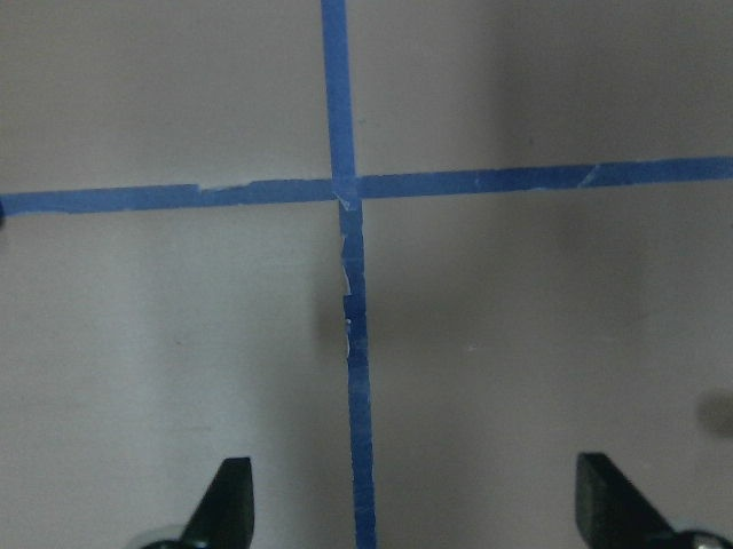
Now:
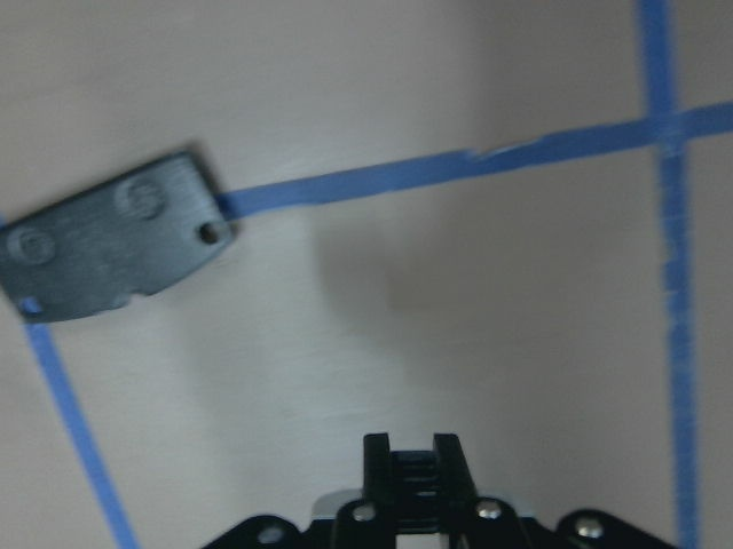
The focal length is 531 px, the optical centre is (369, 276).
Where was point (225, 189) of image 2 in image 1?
out of view
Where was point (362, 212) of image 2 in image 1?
[106, 224]
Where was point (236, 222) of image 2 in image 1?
[0, 220]
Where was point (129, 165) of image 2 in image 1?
out of view
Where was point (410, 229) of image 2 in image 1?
[145, 243]
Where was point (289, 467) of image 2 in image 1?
[26, 448]
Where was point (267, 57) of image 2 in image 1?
[40, 94]
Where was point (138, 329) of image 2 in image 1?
out of view
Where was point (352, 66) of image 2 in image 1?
[105, 110]
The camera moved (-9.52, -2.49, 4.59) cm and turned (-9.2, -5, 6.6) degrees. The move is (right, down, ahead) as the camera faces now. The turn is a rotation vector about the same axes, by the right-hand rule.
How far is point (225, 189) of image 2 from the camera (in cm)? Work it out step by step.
In image 1: out of view, so can't triangulate
Depth by eye ≈ 18.7 cm
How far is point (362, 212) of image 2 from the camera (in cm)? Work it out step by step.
In image 1: (106, 224)
Lens distortion: small
Corrected for the turn = (106, 224) rotated by (9.2, 5, -6.6) degrees = (147, 168)
Disparity in x = 147 − 362 = -215 px
Pixels from centre = 147 − 369 = -222 px
Depth = (focal length × move right − pixels from centre × move ahead) / disparity = (531 × (-9.52) − (-222) × 4.59) / (-215) = (-5055.12 − (-1018.98)) / (-215) = -4036.14 / (-215) = 18.8 cm
